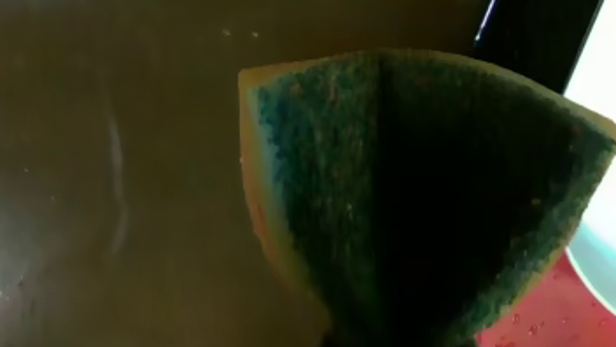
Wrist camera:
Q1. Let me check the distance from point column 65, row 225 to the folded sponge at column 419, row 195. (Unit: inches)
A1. 4.1 in

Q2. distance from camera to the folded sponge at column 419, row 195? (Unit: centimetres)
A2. 7.4 cm

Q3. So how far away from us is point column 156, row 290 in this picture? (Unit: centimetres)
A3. 15.9 cm

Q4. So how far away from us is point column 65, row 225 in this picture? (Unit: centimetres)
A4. 15.0 cm

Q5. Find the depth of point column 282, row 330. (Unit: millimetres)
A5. 170 mm

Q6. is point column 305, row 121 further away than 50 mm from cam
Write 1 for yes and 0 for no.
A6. 1

